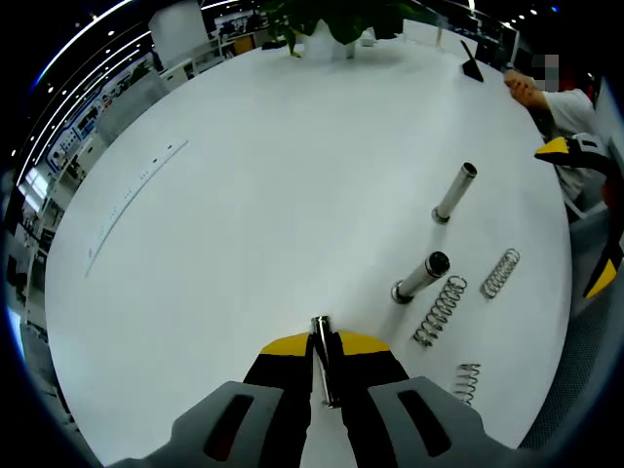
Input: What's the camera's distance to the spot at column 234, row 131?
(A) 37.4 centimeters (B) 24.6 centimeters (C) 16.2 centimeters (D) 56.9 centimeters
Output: (B) 24.6 centimeters
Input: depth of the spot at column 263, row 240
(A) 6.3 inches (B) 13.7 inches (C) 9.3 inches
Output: (A) 6.3 inches
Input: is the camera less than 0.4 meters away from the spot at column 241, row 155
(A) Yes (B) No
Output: (A) Yes
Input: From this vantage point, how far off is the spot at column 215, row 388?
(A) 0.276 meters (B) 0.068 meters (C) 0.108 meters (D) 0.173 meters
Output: (C) 0.108 meters
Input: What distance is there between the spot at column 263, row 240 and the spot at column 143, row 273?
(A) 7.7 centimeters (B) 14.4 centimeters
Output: (B) 14.4 centimeters
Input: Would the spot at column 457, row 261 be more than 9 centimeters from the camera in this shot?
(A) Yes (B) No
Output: (A) Yes
